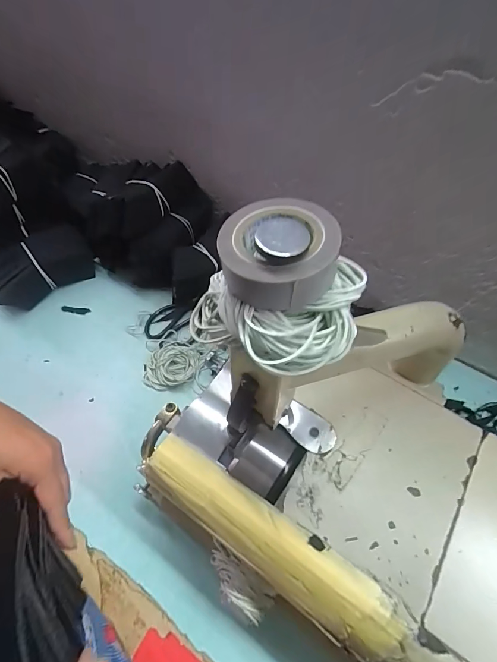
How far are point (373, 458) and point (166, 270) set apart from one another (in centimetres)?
41.9

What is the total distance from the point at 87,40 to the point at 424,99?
442 mm

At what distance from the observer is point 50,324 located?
1.876 ft

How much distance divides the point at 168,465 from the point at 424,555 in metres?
0.227

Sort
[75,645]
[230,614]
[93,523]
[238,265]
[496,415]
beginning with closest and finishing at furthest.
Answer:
[238,265]
[75,645]
[230,614]
[93,523]
[496,415]

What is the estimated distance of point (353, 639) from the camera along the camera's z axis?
258 mm

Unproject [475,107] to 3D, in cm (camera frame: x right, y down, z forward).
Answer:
(21.0, -20.7, 31.6)

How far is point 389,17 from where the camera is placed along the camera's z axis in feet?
0.976

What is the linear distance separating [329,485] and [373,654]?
116 mm

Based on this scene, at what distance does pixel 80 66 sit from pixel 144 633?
0.777 m

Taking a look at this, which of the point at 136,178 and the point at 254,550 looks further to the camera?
the point at 136,178

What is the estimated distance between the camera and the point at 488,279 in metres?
0.419

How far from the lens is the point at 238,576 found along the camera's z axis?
0.335 metres

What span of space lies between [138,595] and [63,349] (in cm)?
35.6

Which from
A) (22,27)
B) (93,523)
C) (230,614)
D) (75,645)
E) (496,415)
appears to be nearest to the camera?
(75,645)

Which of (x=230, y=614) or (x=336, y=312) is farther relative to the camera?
(x=230, y=614)

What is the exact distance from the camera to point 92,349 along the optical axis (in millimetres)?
545

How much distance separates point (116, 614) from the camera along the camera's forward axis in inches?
14.44

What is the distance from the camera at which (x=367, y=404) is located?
0.346 meters

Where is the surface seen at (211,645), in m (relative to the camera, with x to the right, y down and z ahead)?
(-0.038, 0.325, 0.354)

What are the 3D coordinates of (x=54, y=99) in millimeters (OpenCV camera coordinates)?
(-384, -458, 677)

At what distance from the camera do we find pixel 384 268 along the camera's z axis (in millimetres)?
492
